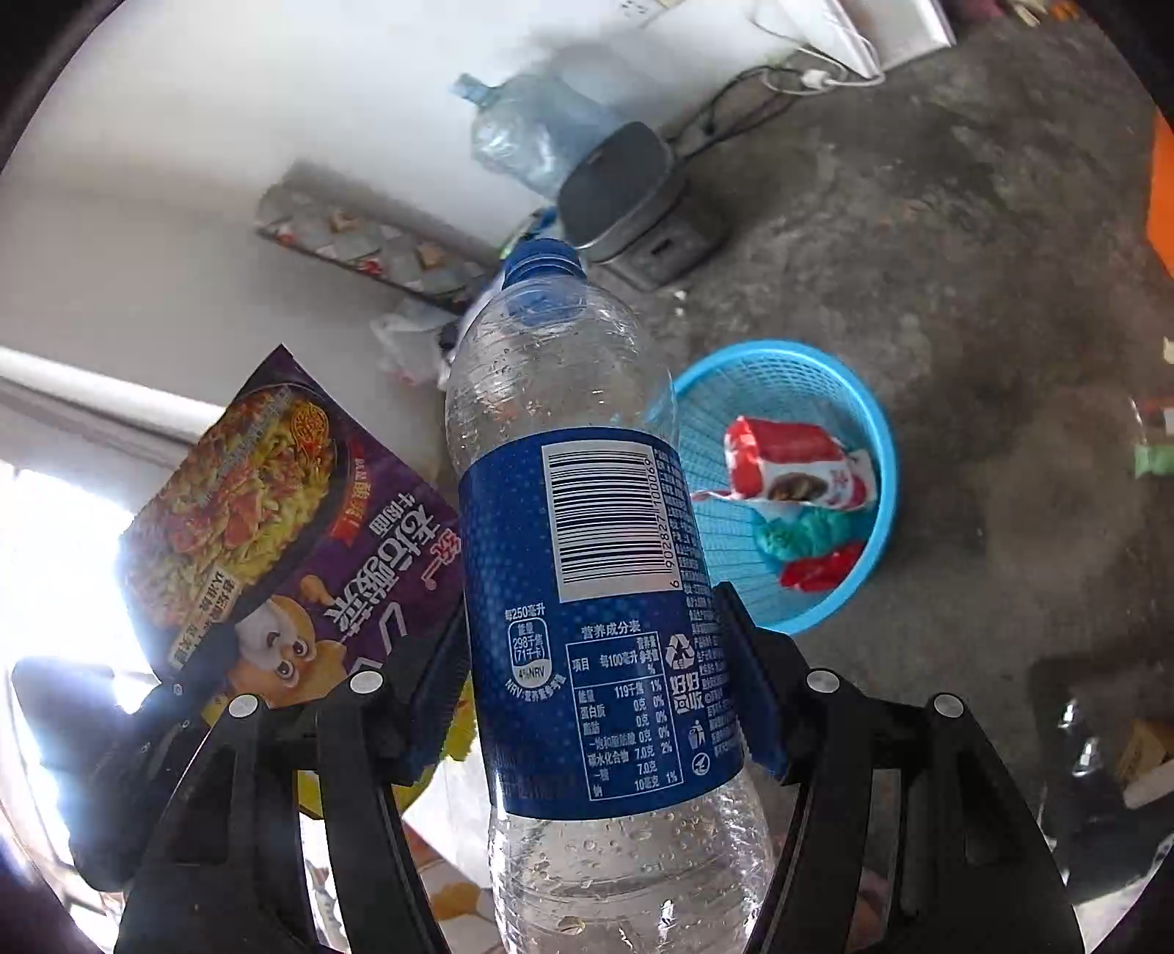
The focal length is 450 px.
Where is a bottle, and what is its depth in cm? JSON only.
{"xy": [629, 839], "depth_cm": 6.5}
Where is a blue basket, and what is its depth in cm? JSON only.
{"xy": [756, 379], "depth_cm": 41.9}
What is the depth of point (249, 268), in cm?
94.6
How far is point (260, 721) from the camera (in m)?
0.060
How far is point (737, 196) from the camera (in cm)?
68.3
